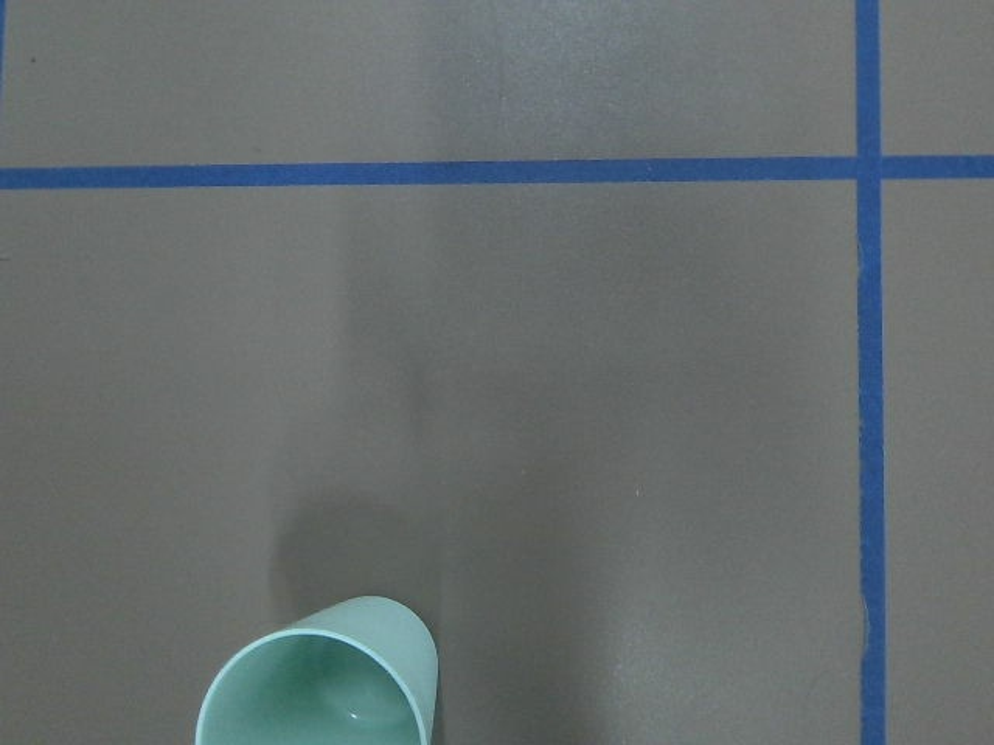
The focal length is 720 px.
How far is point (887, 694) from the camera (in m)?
0.300
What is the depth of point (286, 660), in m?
0.293
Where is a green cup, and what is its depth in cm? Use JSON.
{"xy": [347, 675], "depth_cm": 31.3}
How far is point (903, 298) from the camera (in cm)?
30.6
